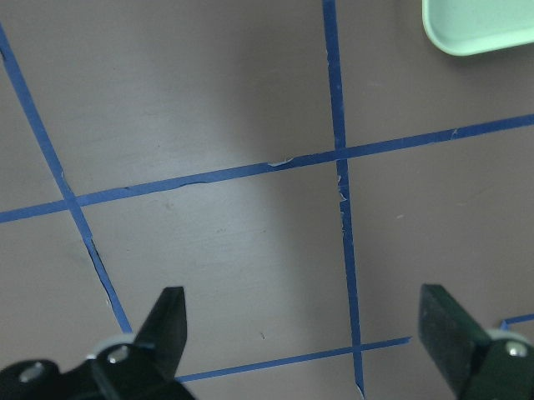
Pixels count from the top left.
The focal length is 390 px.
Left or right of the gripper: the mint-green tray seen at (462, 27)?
right
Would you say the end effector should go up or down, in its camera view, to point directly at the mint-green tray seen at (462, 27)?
up
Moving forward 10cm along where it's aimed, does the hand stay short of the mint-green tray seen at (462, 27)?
Yes.
